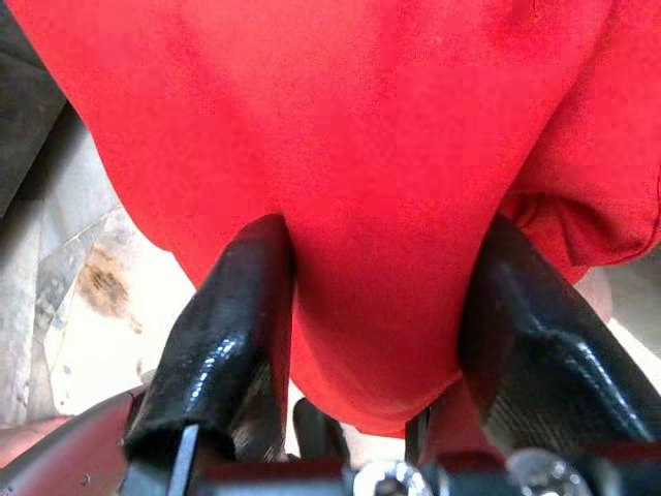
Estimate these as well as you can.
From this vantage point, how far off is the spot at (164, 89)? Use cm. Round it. About 10 centimeters.
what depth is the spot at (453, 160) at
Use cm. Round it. About 6 centimeters.
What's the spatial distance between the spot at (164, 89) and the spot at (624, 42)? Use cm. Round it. About 10 centimeters.
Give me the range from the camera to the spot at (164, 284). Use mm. About 786 millimeters.
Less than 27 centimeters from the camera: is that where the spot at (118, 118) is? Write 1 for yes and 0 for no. 1
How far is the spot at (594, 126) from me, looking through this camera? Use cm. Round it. About 7 centimeters.
